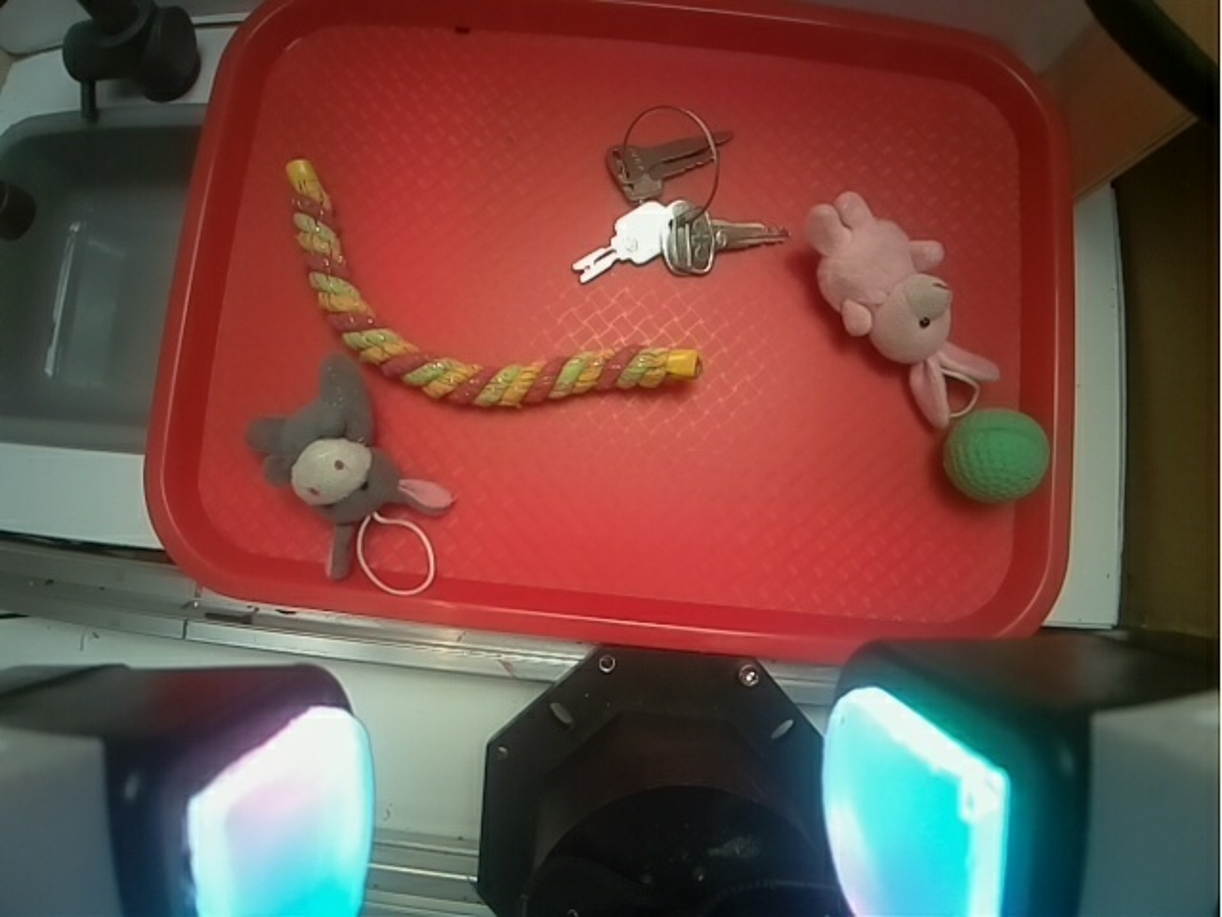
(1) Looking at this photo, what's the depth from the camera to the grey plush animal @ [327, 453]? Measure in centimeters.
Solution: Roughly 24.7 centimeters.
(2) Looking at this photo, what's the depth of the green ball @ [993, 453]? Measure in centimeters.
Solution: Roughly 26.3 centimeters.
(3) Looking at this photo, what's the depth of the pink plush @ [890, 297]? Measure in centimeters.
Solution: Roughly 26.4 centimeters.
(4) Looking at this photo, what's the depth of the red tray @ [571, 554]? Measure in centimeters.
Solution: Roughly 28.4 centimeters.
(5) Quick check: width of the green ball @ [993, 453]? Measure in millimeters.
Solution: It measures about 45 millimeters.
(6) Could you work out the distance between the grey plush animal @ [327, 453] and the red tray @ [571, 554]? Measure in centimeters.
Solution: ~11.2 centimeters
